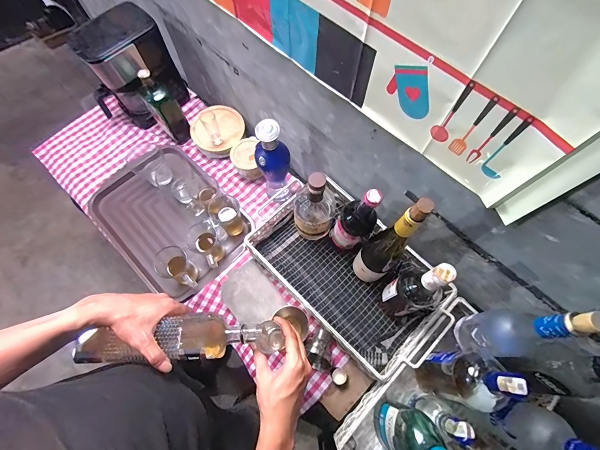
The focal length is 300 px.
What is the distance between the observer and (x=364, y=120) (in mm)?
511

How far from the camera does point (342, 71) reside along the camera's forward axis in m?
0.469

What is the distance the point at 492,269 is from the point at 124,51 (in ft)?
3.074

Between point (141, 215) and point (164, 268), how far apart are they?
0.844 feet

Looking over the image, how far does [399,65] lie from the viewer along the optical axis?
1.263 feet

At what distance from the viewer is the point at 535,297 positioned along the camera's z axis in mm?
496

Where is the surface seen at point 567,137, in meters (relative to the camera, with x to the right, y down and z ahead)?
(0.266, -0.086, 0.295)

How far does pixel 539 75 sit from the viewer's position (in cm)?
28.6

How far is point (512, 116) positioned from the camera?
1.074 ft

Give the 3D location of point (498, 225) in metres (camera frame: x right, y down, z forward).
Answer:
(0.301, 0.001, 0.451)

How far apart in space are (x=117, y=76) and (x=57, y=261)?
3.896 feet

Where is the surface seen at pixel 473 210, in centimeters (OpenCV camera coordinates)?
(27.1, -2.3, 46.4)

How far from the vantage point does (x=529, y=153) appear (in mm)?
338

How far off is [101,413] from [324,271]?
1.619ft

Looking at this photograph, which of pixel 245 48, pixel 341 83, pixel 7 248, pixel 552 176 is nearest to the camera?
pixel 552 176

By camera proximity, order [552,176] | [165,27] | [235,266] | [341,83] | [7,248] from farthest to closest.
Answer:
[7,248] → [165,27] → [235,266] → [341,83] → [552,176]

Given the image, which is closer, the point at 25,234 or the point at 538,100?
the point at 538,100

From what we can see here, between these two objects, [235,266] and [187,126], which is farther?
[187,126]

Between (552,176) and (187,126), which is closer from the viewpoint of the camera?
(552,176)

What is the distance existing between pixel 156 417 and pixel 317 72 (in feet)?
1.812

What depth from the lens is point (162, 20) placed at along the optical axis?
2.773 ft

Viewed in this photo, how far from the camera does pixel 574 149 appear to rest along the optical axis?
11.66 inches

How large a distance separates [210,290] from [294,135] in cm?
43.1
